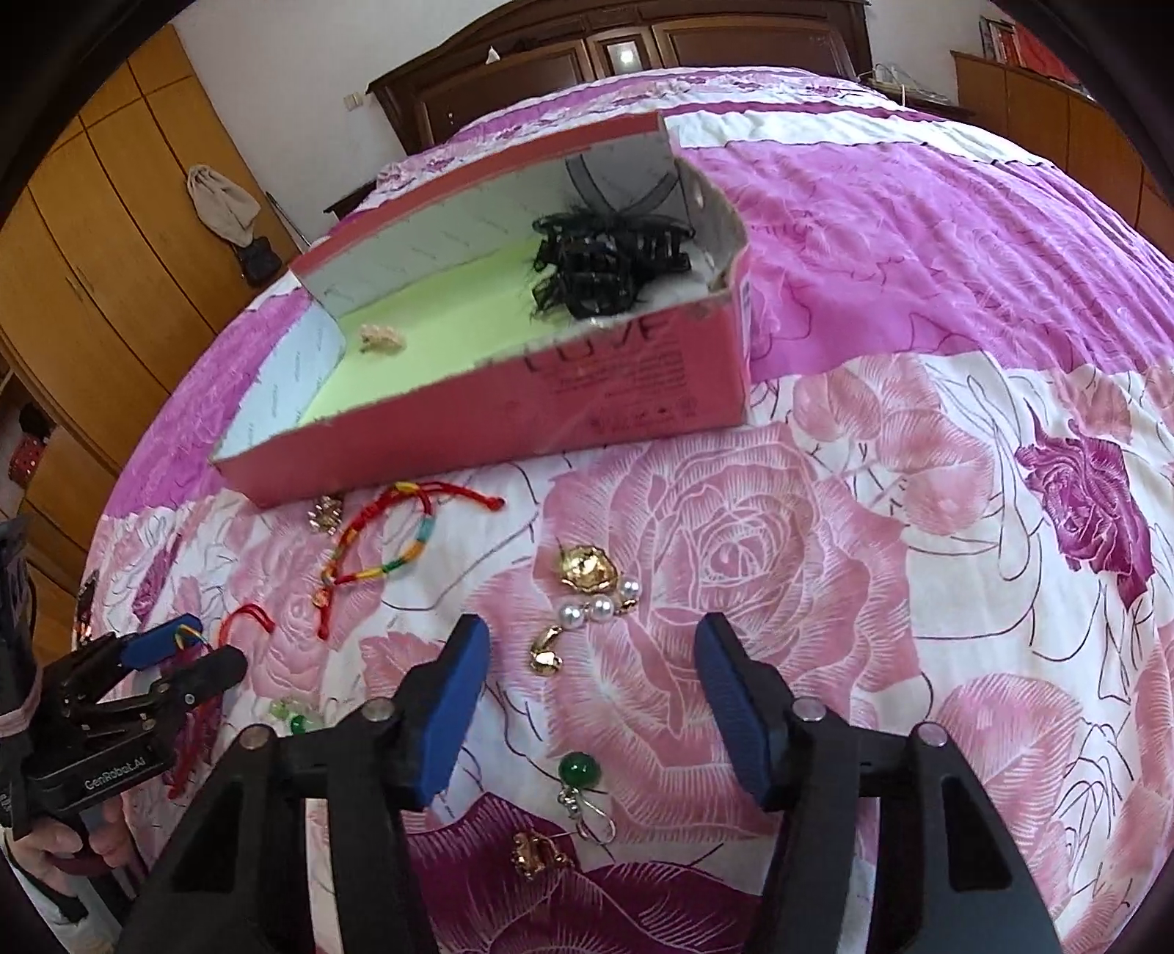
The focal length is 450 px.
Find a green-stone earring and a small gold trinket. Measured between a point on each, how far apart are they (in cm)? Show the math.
Green-stone earring: at (580, 773), depth: about 9.9 cm
Small gold trinket: at (585, 568), depth: about 13.4 cm
Gap across the image: about 4.8 cm
Depth gap = 13.4 - 9.9 = 3.5 cm
Total distance = sqrt(gap across the image^2 + depth gap^2) = sqrt(4.8^2 + 3.5^2) = 5.9 cm
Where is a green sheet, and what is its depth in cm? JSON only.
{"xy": [470, 312], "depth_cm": 24.9}
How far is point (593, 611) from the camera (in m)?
0.125
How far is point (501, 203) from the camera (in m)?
0.216
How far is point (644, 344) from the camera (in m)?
0.120
